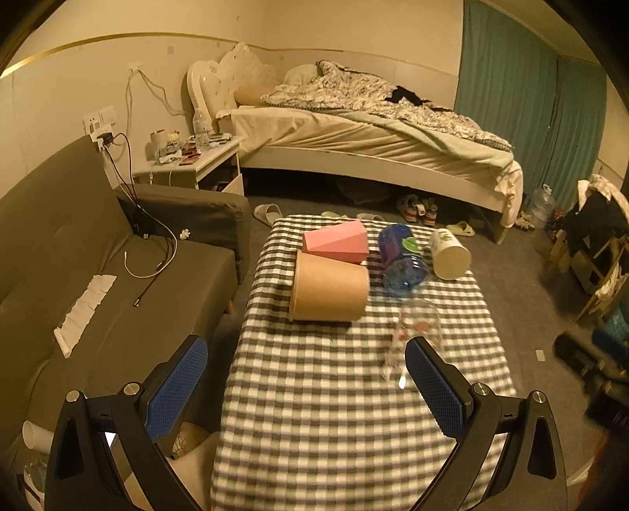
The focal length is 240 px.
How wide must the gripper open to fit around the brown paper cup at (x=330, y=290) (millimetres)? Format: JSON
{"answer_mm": 87}
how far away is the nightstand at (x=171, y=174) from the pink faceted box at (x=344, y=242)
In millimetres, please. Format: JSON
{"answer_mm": 848}
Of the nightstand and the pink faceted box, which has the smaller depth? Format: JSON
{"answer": "pink faceted box"}
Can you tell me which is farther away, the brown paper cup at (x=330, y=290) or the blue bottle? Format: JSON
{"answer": "blue bottle"}
